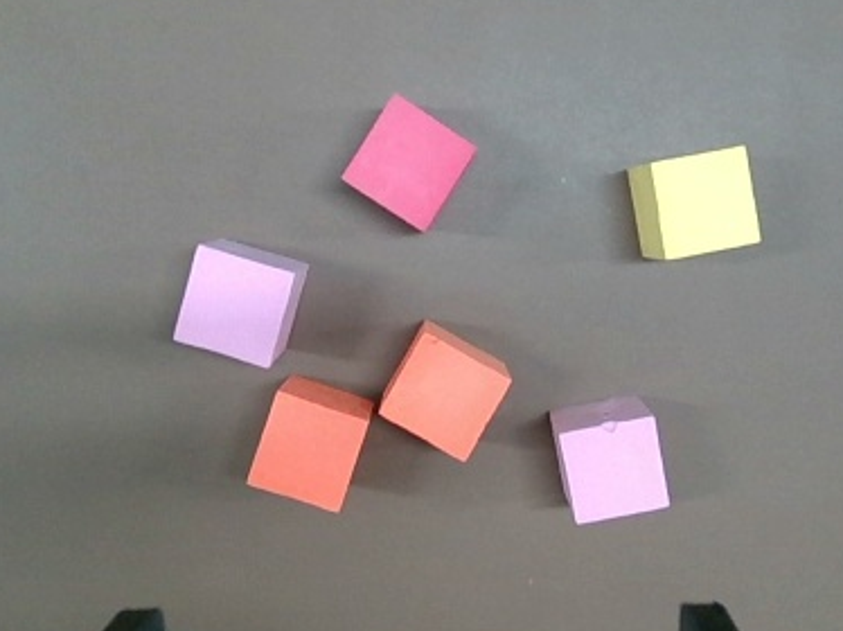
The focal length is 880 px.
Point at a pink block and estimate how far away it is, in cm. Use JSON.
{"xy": [411, 161], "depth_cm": 51.5}
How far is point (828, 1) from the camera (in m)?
0.567
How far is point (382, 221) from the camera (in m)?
0.574
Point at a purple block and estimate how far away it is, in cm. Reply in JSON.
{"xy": [609, 458], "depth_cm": 53.7}
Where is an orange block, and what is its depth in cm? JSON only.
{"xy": [445, 390], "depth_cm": 52.7}
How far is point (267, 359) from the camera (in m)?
0.520
